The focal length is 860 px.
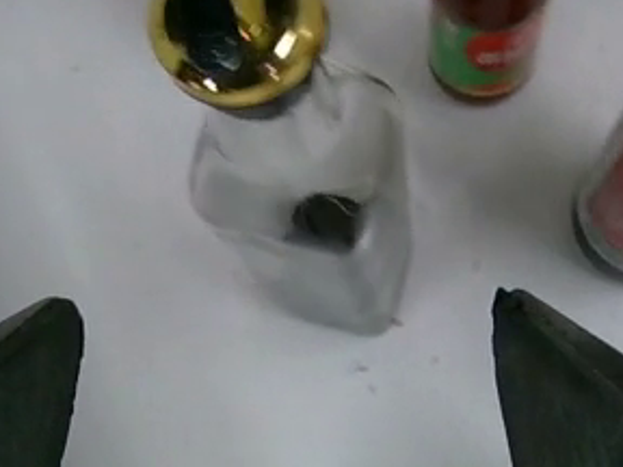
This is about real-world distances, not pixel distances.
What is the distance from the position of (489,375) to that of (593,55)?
169 millimetres

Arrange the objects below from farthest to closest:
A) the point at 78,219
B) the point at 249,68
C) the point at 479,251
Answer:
the point at 78,219 → the point at 479,251 → the point at 249,68

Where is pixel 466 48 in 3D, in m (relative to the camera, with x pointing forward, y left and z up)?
(0.368, -0.067, 0.080)

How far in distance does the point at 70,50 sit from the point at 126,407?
19.6cm

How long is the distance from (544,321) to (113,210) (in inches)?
13.38

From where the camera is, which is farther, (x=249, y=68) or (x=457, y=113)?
(x=457, y=113)

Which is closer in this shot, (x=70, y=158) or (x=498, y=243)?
(x=498, y=243)

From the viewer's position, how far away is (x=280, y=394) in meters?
0.402

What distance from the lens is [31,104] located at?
1.510ft

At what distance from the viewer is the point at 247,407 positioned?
402 millimetres

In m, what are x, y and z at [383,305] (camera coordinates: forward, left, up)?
(0.373, -0.031, -0.031)

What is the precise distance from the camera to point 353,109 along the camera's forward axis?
21.9cm

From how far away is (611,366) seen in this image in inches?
4.19

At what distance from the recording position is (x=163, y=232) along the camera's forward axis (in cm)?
43.1

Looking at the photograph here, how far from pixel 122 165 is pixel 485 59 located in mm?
193

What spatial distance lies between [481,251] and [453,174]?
41mm

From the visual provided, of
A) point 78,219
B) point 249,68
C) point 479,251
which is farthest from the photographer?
point 78,219

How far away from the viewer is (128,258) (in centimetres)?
43.0

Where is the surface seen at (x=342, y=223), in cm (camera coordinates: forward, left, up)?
(23.4, -0.9, 0.3)

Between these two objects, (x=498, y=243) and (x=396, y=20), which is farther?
(x=396, y=20)

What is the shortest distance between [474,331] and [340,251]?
0.172 meters

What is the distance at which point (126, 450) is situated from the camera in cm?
40.5

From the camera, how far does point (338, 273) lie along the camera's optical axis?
0.900ft
